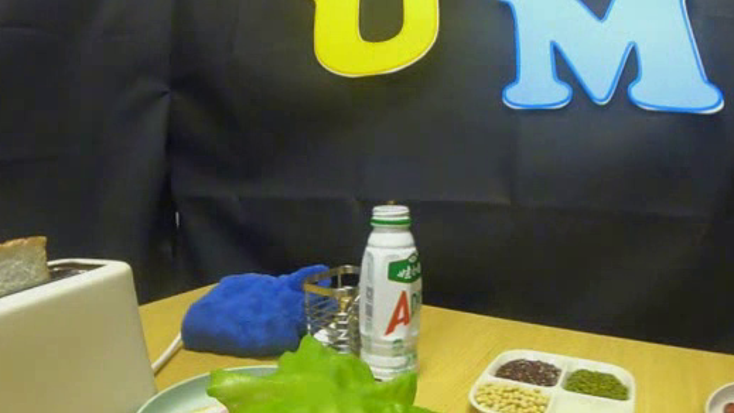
In terms of depth, which comes first from the camera: the spot at pixel column 515, row 154 or the spot at pixel column 160, row 208?
The spot at pixel column 515, row 154.

Between the spot at pixel column 457, row 286 and the spot at pixel column 518, row 212, what's the distance? (Unit: mm)
Approximately 174 millimetres.

What's the depth to the spot at pixel column 457, row 286? (Unit: mm)
Approximately 748 millimetres.

Of the spot at pixel column 549, row 7 and the spot at pixel column 212, row 259, which is a longer way from the camera?
The spot at pixel column 212, row 259.

Check: the spot at pixel column 518, row 212 nearer than 300 millimetres to camera?
No.

